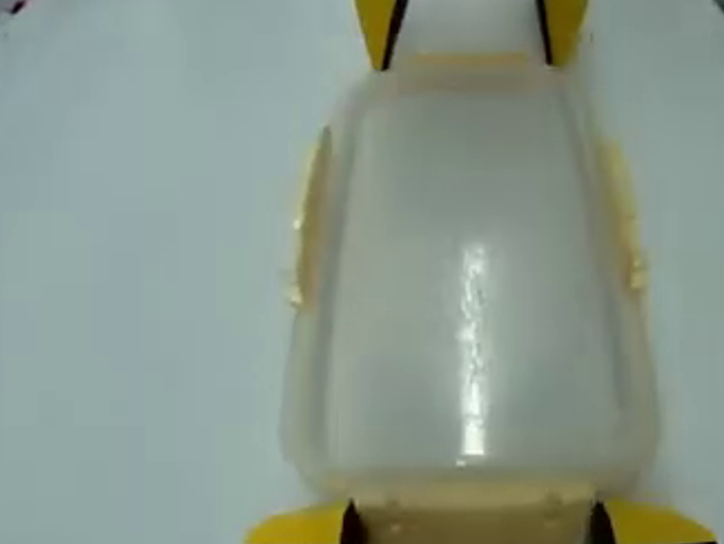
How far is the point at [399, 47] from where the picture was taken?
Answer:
About 23.0 cm
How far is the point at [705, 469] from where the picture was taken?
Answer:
About 10.6 cm
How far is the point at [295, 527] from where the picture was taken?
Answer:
About 9.4 cm
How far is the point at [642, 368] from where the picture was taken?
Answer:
About 12.6 cm
